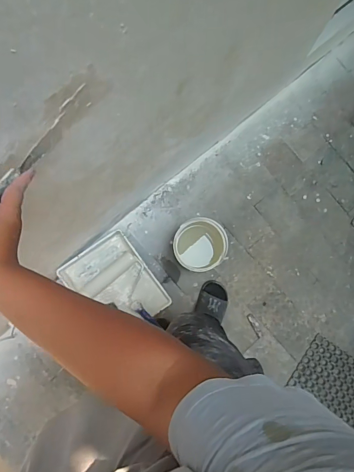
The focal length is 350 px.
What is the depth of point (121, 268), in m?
1.342
